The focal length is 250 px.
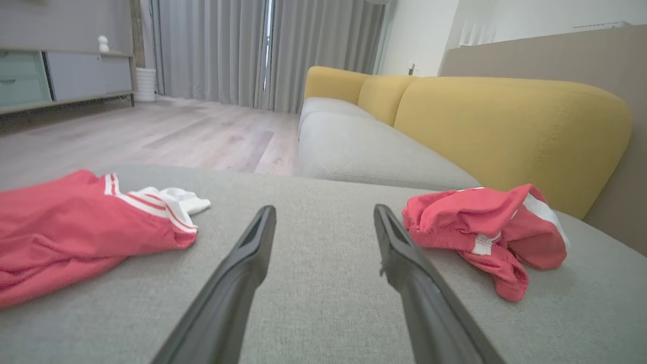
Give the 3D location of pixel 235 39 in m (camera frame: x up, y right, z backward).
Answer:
(2.015, -1.158, -3.193)

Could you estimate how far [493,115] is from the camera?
2.705 feet

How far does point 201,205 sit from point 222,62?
3.67m

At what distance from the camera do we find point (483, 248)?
26.8 centimetres

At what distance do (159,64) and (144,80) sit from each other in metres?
0.80

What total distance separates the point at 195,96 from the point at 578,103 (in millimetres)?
3906

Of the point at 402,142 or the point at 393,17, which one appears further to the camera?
the point at 393,17

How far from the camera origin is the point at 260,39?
321.8cm

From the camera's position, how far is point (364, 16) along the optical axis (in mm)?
3206

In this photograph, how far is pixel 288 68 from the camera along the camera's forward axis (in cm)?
339.0

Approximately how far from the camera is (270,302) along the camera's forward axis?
211 millimetres

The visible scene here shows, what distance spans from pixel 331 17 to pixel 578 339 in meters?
3.83

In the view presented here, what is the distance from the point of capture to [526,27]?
4.428 feet

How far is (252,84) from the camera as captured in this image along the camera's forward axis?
3.43 meters

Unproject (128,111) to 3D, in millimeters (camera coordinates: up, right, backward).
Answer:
(765, -1828, -2255)

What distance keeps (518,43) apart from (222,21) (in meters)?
3.32

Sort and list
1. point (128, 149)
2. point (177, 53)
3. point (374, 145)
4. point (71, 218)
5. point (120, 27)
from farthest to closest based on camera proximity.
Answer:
point (177, 53) > point (120, 27) > point (128, 149) > point (374, 145) > point (71, 218)

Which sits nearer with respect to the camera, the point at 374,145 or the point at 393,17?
the point at 374,145

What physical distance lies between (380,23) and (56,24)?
338.2 centimetres

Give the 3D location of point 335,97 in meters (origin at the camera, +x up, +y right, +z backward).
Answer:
(1.066, 0.138, -2.747)

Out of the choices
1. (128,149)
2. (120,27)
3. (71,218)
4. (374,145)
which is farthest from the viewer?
(120,27)

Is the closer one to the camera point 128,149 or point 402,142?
point 402,142

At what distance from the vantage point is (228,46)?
322.0 cm
